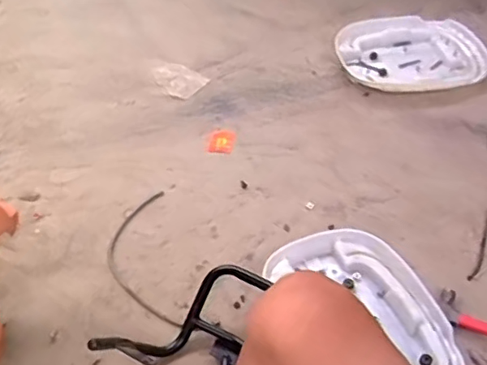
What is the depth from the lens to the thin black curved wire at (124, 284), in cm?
106.0
